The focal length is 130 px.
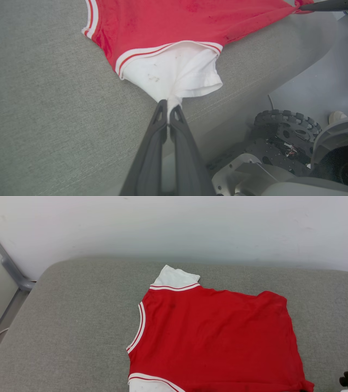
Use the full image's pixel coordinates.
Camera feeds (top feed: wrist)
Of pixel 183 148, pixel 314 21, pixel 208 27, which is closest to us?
pixel 183 148

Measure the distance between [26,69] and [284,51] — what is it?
44.2cm

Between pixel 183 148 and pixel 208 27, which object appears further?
pixel 208 27

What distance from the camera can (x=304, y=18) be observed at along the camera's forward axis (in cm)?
32.3

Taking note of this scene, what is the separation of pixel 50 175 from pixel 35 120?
0.217 feet

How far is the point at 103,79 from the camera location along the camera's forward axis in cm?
17.9

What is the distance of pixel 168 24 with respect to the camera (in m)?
0.219

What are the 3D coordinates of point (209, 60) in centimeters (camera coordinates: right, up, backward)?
(4.6, 4.1, -17.4)

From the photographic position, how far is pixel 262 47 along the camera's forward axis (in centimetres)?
26.0

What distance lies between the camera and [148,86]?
0.154 meters

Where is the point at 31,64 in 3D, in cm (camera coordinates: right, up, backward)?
(-19.1, 3.7, -16.8)

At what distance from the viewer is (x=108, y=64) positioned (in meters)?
0.186

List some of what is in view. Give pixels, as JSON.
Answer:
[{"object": "floor", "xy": [312, 89]}]

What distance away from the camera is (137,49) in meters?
0.177

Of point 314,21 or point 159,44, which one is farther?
point 314,21

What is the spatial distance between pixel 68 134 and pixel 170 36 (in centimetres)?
19.1

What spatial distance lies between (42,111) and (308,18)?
0.583 meters

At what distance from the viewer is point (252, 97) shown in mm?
251
